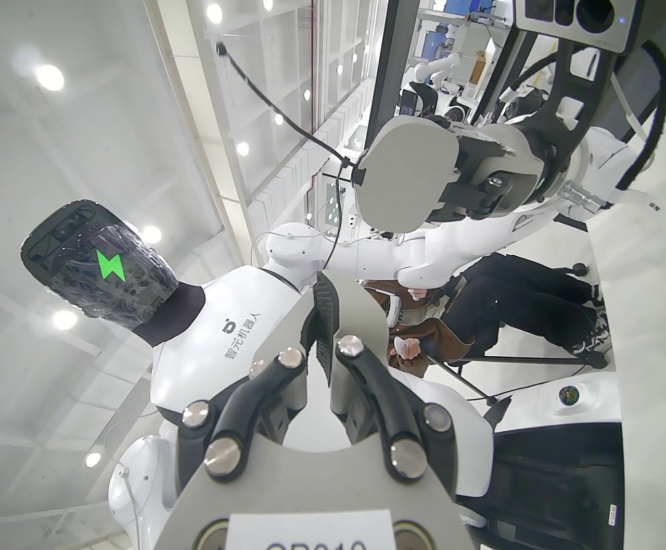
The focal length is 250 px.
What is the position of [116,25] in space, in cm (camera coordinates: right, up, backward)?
(-171.8, 209.6, -177.6)

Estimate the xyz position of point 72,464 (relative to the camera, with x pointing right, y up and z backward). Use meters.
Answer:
(-2.542, -1.876, -2.301)

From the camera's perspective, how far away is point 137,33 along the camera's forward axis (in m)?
1.93

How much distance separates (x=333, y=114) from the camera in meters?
4.78

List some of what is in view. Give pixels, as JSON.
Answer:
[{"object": "free stretch", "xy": [289, 123]}]

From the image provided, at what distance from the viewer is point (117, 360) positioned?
249.6 centimetres

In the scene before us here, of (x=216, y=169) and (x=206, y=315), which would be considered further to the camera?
(x=216, y=169)

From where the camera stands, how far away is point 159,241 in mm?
2770

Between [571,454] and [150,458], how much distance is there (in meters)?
0.79

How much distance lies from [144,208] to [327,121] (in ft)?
12.01

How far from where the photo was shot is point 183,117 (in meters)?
2.51

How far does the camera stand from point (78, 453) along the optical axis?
7.678 ft

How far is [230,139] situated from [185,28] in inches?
42.07

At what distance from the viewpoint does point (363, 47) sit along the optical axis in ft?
15.33

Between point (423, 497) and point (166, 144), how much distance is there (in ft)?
10.95

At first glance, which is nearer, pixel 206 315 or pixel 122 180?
pixel 206 315

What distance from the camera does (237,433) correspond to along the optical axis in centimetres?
6.3

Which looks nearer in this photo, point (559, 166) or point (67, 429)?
point (559, 166)
